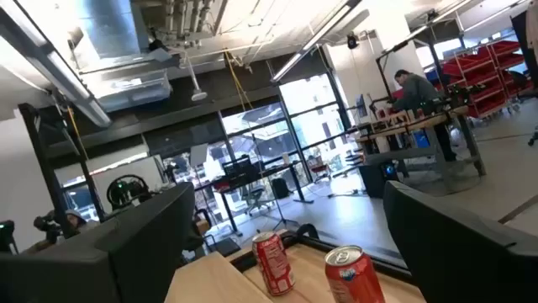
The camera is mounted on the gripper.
**Which ways, and how much each, should the gripper shift so its fingertips land on the red can at (350, 273) in m? Count right and up and forward as positive.**
0.096, -0.217, 0.182

